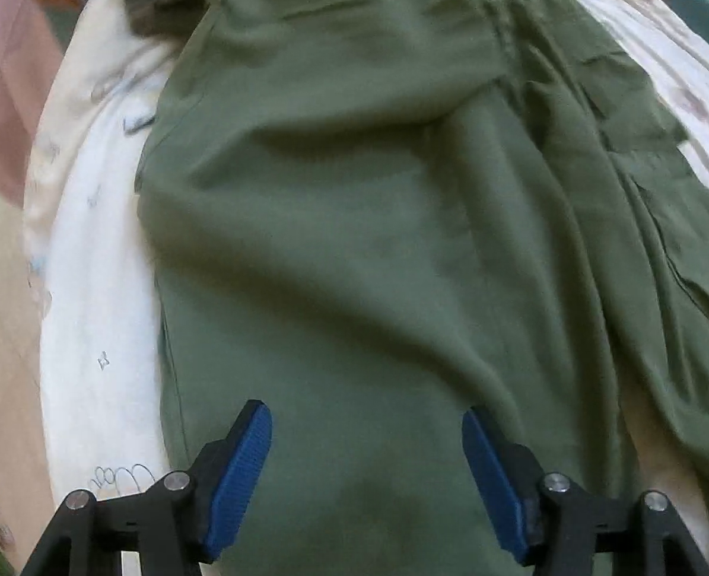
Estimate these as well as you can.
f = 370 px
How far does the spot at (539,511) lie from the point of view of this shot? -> 6.2 cm
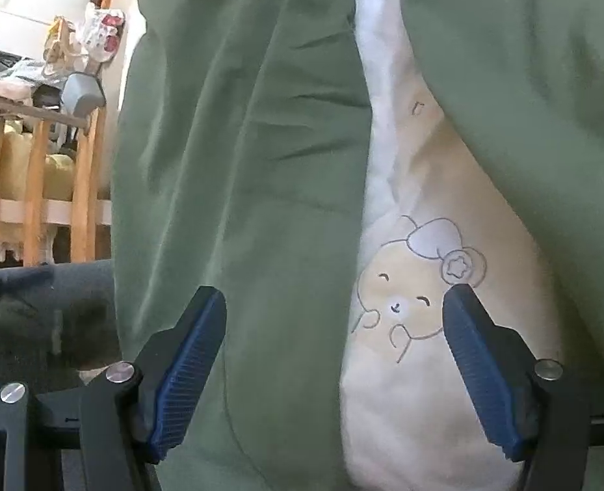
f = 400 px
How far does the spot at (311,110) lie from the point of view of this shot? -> 21.0 cm
